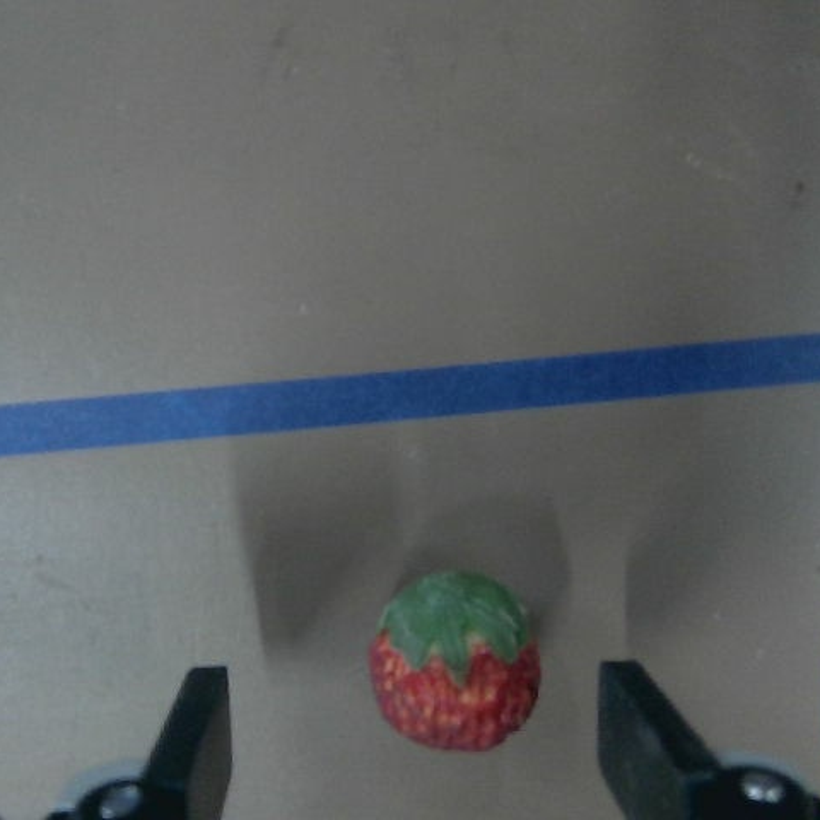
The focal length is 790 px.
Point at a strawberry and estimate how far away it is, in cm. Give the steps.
Location: (456, 675)
Endpoints: (455, 573), (455, 749)
Apparent size = 749 - 573 = 176 px
Real size ~ 3.1 cm
Depth = focal length * real size / apparent size = 790 * 3.1 / 176 = 13.9 cm
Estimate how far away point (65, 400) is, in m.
0.151
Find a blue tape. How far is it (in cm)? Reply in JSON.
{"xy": [790, 359], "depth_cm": 15.7}
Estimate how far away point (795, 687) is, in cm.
17.2
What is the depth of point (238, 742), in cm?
16.8
